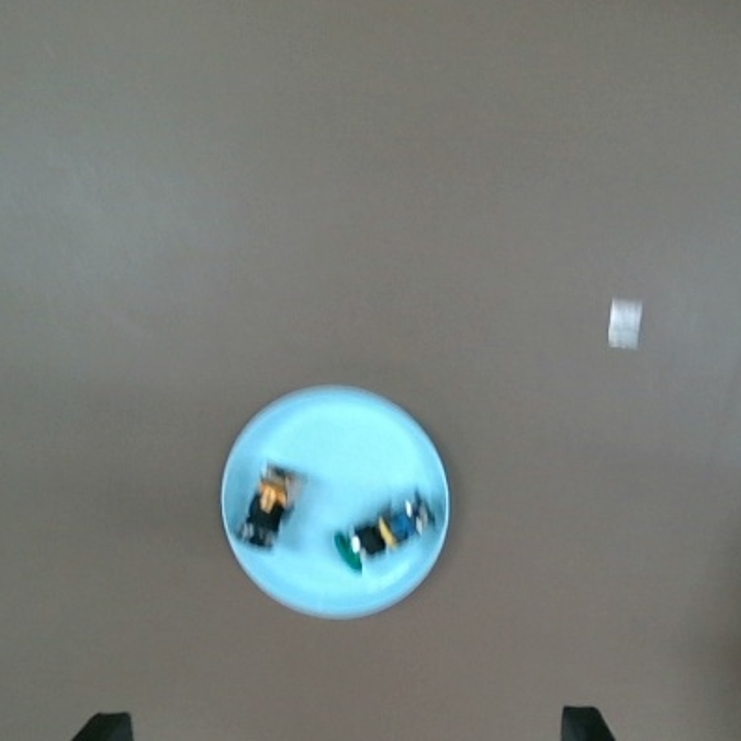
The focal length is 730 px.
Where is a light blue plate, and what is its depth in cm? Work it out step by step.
Position in the image: (357, 447)
Endpoints: (335, 387), (335, 616)
Span in pixels = 616 - 387 = 229 px
Actual span: about 18.8 cm
Distance = focal length * actual span / span in pixels = 730 * 18.8 / 229 = 59.9 cm
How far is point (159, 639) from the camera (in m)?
0.628
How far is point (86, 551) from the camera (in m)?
0.621
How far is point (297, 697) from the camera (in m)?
0.626
